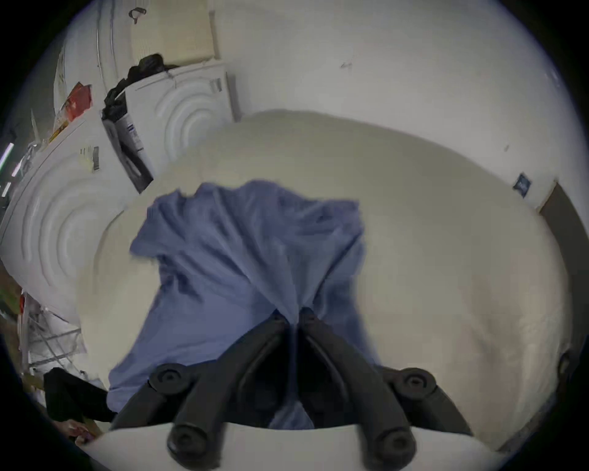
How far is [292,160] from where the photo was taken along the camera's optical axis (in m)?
0.410

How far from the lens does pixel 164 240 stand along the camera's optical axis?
10.45 inches

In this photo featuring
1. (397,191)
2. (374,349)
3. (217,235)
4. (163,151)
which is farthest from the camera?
(163,151)

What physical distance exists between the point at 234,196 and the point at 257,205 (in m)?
0.063

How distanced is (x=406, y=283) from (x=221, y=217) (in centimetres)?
30.5

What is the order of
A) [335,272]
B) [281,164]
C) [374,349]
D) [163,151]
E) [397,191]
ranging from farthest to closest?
[163,151]
[281,164]
[397,191]
[335,272]
[374,349]

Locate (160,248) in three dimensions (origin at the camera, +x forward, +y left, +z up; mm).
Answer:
(255, 244, -23)

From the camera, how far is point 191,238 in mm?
263

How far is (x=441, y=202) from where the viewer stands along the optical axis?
302 mm

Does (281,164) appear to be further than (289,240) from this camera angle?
Yes

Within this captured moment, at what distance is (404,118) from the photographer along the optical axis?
59.1cm

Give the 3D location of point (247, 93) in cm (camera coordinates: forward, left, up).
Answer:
(75.6, 27.2, 82.6)

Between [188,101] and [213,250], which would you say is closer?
[213,250]

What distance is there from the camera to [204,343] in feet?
0.566

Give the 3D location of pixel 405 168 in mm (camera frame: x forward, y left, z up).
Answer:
(393, -303, 187)

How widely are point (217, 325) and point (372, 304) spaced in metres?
0.193

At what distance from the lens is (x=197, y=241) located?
10.12 inches

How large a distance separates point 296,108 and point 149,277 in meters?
0.959

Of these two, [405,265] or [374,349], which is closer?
[374,349]

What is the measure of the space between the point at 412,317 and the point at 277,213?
0.251 m

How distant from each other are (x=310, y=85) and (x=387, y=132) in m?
0.439

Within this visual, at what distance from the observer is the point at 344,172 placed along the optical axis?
36.8 centimetres

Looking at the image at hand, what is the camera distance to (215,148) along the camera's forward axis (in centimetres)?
52.6
